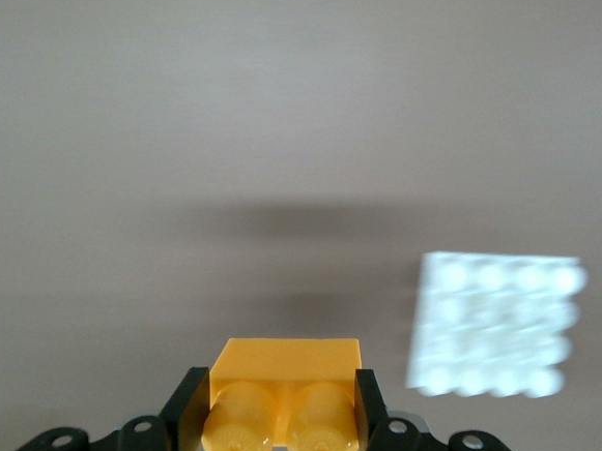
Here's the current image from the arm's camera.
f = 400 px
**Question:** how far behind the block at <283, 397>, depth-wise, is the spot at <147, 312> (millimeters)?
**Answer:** 190 millimetres, approximately.

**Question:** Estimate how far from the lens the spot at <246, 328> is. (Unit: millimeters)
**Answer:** It's roughly 347 millimetres from the lens.

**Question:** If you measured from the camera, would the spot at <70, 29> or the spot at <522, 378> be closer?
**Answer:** the spot at <70, 29>

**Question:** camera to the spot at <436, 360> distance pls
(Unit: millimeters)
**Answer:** 347 millimetres or so.

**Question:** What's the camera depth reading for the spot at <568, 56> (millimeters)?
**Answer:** Close to 313 millimetres.

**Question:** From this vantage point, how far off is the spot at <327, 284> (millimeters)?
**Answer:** 343 millimetres.

